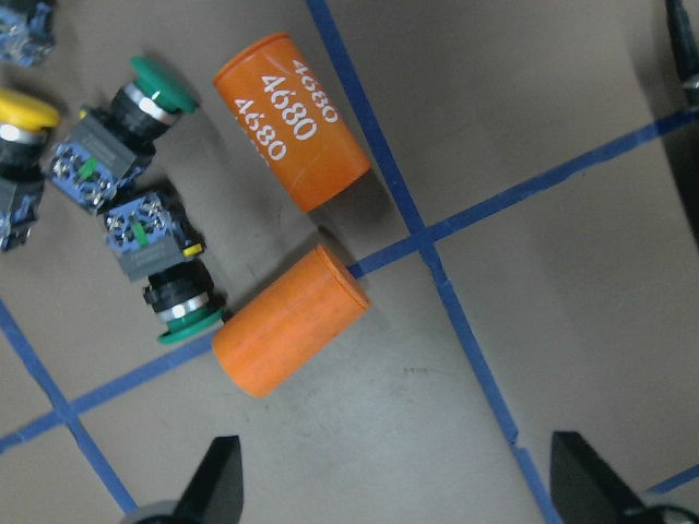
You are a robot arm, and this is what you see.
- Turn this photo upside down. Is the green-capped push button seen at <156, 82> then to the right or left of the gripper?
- right
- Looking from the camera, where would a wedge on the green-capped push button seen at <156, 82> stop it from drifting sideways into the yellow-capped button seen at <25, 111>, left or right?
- left
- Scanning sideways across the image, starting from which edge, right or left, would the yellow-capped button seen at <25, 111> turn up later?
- right
